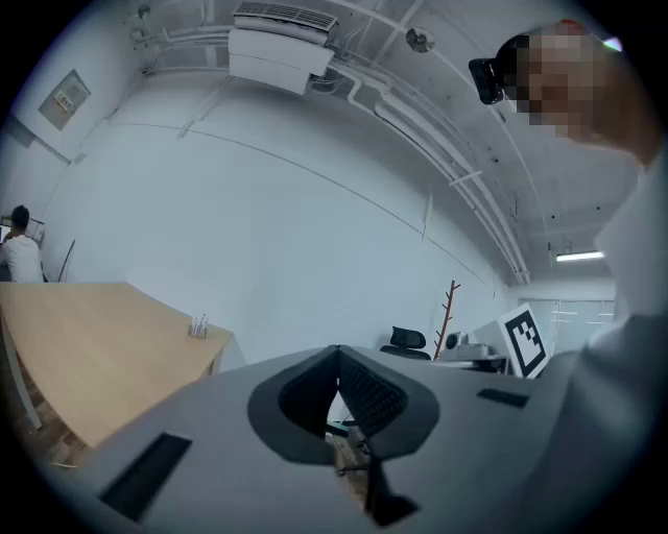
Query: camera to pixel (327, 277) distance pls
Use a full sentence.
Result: In camera coordinates, pixel (327, 277) has a depth of 4.0 feet.
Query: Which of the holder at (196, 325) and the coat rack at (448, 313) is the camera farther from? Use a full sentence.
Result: In this photo, of the holder at (196, 325) and the coat rack at (448, 313), the more distant one is the coat rack.
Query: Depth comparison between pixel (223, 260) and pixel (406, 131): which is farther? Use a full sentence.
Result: Between pixel (223, 260) and pixel (406, 131), the more distant from the lens is pixel (406, 131).
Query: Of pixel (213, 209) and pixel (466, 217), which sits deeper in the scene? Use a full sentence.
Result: Comparing how far pixel (213, 209) and pixel (466, 217) are from the camera, the farther is pixel (466, 217).
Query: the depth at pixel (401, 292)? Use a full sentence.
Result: The range from the camera to pixel (401, 292) is 4.8 feet.
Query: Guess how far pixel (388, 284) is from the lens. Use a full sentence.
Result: The camera is separated from pixel (388, 284) by 4.6 feet.
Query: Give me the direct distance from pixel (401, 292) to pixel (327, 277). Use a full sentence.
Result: The vector from pixel (401, 292) to pixel (327, 277) has a length of 2.5 feet.
